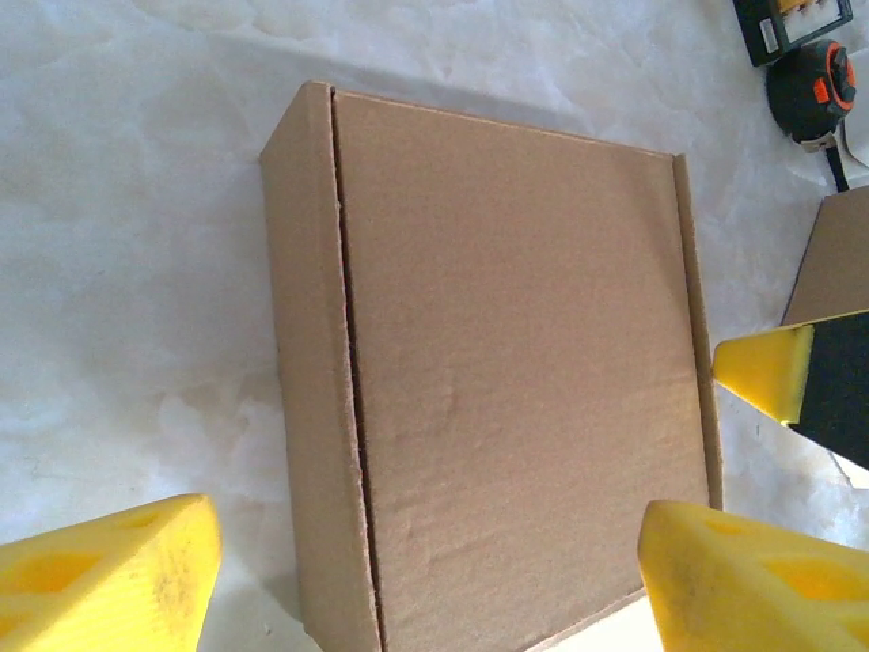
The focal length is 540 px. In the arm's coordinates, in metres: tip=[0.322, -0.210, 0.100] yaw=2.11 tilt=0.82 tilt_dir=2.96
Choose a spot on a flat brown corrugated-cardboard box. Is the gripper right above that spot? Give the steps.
Flat brown corrugated-cardboard box: at (516, 353)
Spot straight below the gripper: (330, 491)
Gap right in the picture: about 0.053 m
Gap up in the picture: about 0.036 m
Picture right, in the arm's axes = (cos(yaw), sin(yaw)) = (cos(2.11), sin(2.11)) = (-0.513, 0.858)
Picture up, in the arm's axes = (-sin(yaw), cos(yaw)) = (-0.858, -0.513)
Move = gap right * picture right + gap up * picture up = 0.053 * (-0.513, 0.858) + 0.036 * (-0.858, -0.513) = (-0.058, 0.027) m
New position = tip + move = (0.322, -0.210) + (-0.058, 0.027) = (0.264, -0.183) m
Length of the move = sqrt((-0.058)^2 + 0.027^2) = 0.064 m
Lined up (within 0.02 m)? 0.064 >= 0.02, so no
